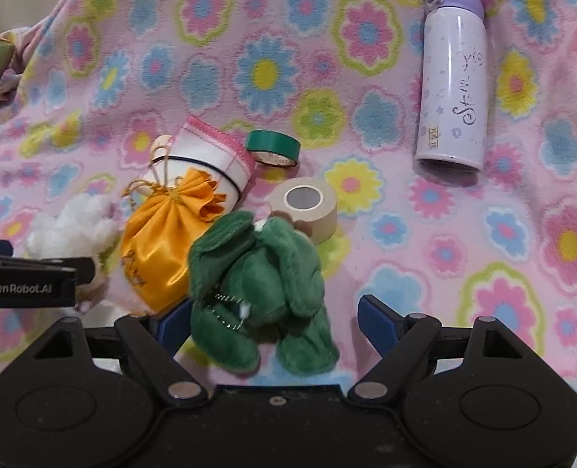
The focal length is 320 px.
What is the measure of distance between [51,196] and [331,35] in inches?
13.23

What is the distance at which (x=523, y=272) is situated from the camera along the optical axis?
17.9 centimetres

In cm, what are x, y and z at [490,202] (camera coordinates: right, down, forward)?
(16.9, -2.5, 22.6)

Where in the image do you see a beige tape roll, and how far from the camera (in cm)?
[306,209], 21.3 cm

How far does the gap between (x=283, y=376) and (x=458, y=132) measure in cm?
21.6

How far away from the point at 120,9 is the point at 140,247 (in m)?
0.296

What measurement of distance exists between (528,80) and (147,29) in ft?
1.275

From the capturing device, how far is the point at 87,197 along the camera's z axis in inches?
9.58

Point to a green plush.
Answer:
(263, 282)

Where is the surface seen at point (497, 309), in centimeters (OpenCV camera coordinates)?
(13.2, 4.9, 16.5)

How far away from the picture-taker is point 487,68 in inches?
8.34

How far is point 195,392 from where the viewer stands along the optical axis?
0.055 meters

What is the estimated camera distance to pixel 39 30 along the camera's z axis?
11.29 inches

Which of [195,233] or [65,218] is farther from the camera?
[65,218]

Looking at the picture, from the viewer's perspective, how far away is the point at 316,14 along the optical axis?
24.0 cm

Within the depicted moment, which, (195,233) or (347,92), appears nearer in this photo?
(195,233)

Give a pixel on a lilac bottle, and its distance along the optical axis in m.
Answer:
[452, 82], 0.215 m

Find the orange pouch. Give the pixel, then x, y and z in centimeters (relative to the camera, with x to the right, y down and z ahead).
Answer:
[161,239], at (-7.1, 0.3, 16.8)

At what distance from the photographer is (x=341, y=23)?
0.792 feet

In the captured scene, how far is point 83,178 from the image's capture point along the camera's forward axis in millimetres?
295

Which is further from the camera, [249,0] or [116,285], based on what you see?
[249,0]
